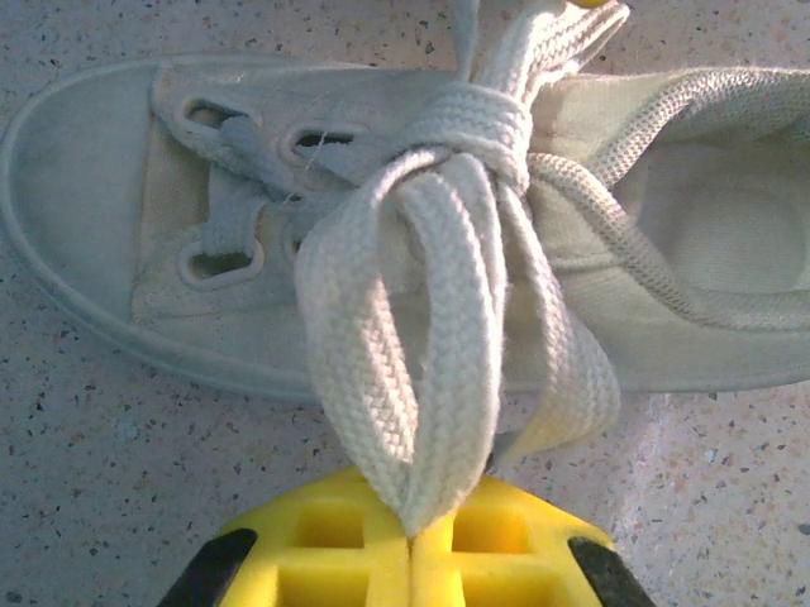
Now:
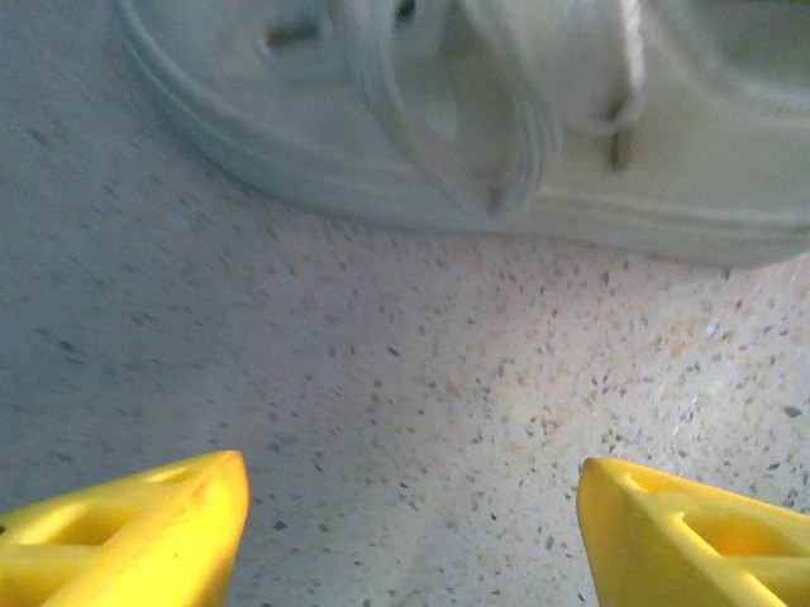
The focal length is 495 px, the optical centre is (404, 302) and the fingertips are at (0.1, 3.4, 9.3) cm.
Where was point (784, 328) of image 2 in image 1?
[780, 441]
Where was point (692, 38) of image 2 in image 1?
[671, 291]
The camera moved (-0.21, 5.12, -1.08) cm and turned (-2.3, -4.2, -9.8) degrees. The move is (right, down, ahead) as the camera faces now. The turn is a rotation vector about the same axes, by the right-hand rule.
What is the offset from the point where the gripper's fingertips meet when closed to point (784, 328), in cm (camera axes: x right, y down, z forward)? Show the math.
Match in image 1: (780, 441)
Lens distortion: small
Without the rotation = (780, 441) rotated by (2.3, 4.2, 9.8) degrees = (805, 495)
Disparity in y = 495 - 328 = 167 px
Pixels from centre = 495 - 302 = 193 px
Depth = (focal length · move down - pixels from centre · move ahead) / disparity = (495 · 5.12 - 193 · (-1.08)) / 167 = (2534.4 - (-208.44)) / 167 = 2742.84 / 167 = 16.4 cm
Right of the camera ≈ 12.8 cm
Down from the camera ≈ 0.9 cm
From the fingertips = (right, down, depth) - fingertips = (12.8, 0.9, 16.4) - (0.1, 3.4, 9.3) = (12.7, -2.5, 7.1) cm
Would the fingertips close on that exact spot? no
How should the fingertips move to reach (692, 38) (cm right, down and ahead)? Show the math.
Match in image 1: (671, 291)
Lens distortion: small
Without the rotation = (671, 291) rotated by (2.3, 4.2, 9.8) degrees = (719, 321)
Disparity in y = 321 - 38 = 283 px
Pixels from centre = 321 - 302 = 19 px
Depth = (focal length · move down - pixels from centre · move ahead) / disparity = (495 · 5.12 - 19 · (-1.08)) / 283 = (2534.4 - (-20.52)) / 283 = 2554.92 / 283 = 9.0 cm
Right of the camera = (x - centre x) · depth / focal length = (692 - 404) · 9.0 / 495 = 5.2 cm
Down from the camera = (y - centre y) · depth / focal length = (38 - 302) · 9.0 / 495 = -4.8 cm
From the fingertips = (right, down, depth) - fingertips = (5.2, -4.8, 9.0) - (0.1, 3.4, 9.3) = (5.1, -8.2, -0.3) cm
Would the fingertips close on that exact spot? no
